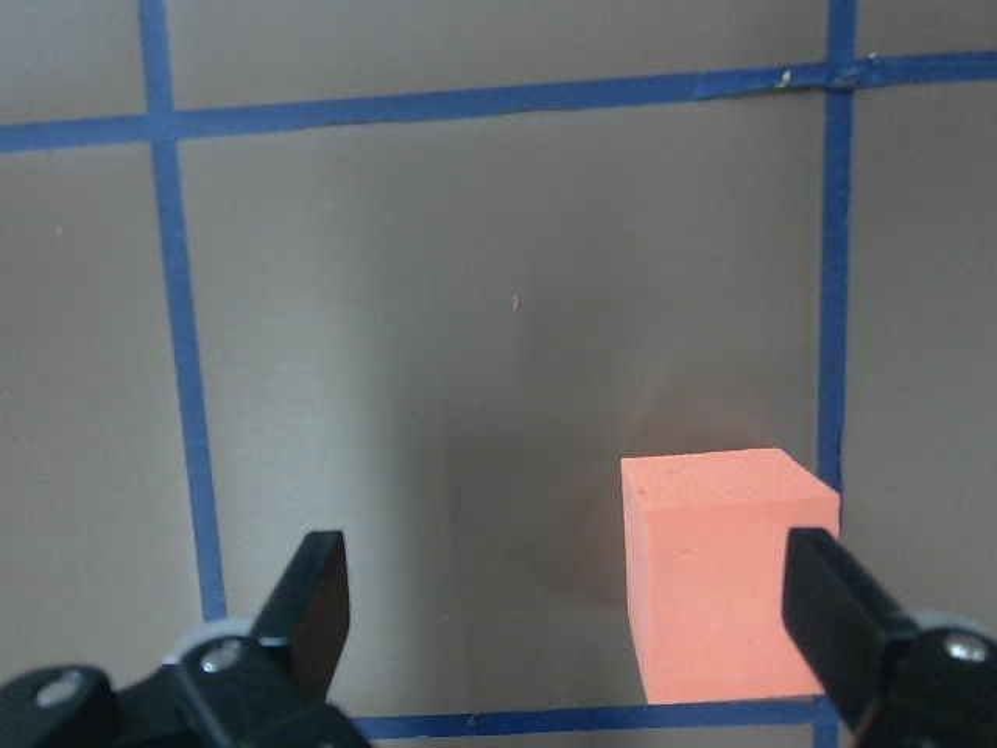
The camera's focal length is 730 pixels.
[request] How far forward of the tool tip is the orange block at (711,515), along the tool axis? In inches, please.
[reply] It's 2.2 in.
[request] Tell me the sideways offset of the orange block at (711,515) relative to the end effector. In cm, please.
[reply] Just about 4.7 cm right.
